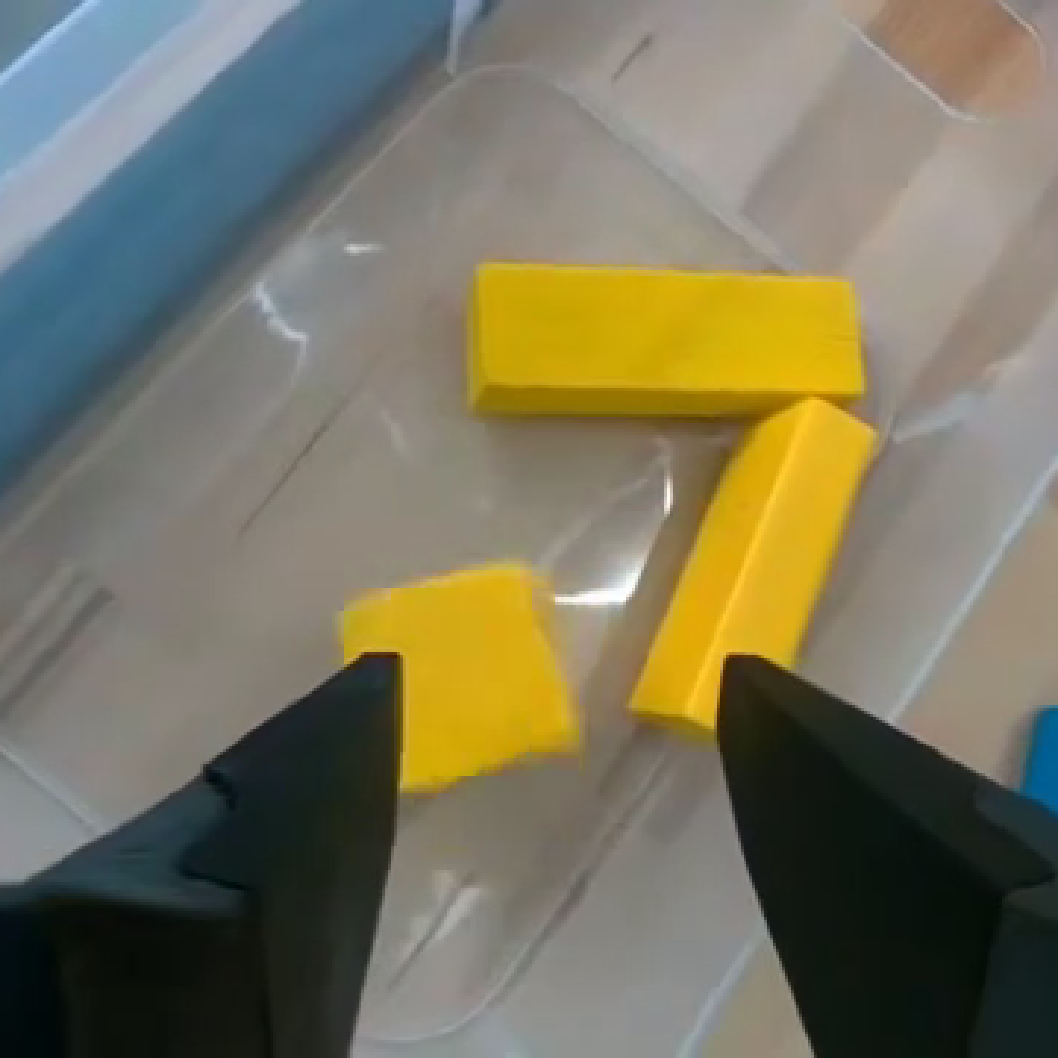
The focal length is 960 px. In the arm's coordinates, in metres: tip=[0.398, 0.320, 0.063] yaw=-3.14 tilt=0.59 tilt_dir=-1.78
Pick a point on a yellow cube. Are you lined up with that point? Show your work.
Yellow cube: at (462, 683)
Going straight down, the gripper lands at: (525, 716)
Error right in the picture ≈ -0.010 m
Error up in the picture ≈ 0.005 m
Picture right, in the arm's axes = (cos(yaw), sin(yaw)) = (cos(-3.14), sin(-3.14)) = (-1.000, -0.002)
Picture up, in the arm's axes = (-sin(yaw), cos(yaw)) = (0.002, -1.000)
Move = error right · picture right + error up · picture up = -0.010 · (-1.000, -0.002) + 0.005 · (0.002, -1.000) = (0.010, -0.005) m
Target = tip + move = (0.398, 0.320) + (0.010, -0.005) = (0.408, 0.315) m
Distance to move = √(0.010² + (-0.005)²) = 0.011 m
Lined up (within 0.02 m)? 0.011 < 0.02, so yes
